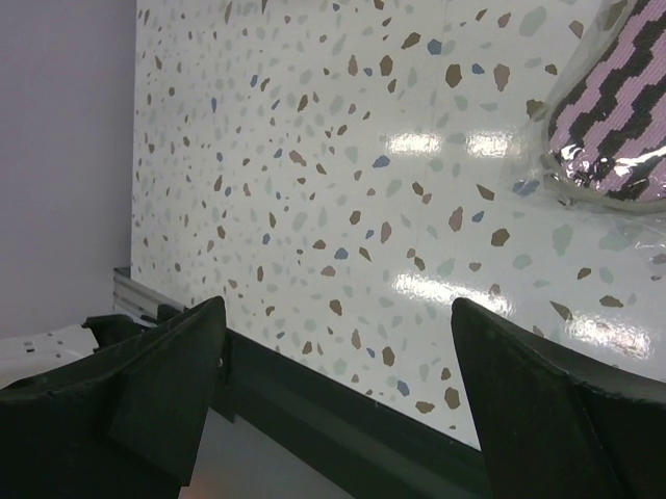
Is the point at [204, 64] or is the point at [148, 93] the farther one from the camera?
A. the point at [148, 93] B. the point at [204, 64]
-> A
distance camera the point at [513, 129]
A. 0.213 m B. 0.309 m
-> B
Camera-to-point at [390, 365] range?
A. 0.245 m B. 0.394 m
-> B
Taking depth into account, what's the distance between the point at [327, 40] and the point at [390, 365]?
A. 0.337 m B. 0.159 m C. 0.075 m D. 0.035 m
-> A
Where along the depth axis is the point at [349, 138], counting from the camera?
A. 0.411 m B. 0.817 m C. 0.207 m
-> A
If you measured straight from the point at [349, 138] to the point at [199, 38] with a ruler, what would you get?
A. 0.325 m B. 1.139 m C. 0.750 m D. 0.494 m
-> A
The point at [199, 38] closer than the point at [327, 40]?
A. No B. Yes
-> A
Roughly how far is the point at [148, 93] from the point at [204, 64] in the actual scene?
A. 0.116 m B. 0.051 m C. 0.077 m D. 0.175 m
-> D
